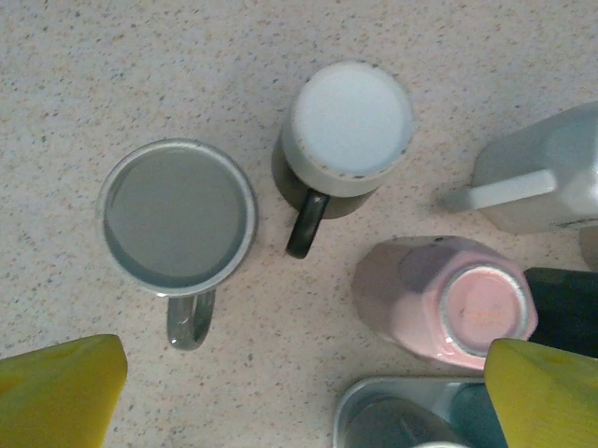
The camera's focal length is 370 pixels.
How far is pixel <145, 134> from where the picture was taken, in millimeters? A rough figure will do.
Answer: 286 mm
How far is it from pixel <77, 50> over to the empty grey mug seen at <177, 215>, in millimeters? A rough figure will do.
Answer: 213 mm
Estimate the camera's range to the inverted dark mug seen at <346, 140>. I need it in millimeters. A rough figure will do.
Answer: 192 mm
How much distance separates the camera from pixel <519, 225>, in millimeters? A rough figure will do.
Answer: 279 mm
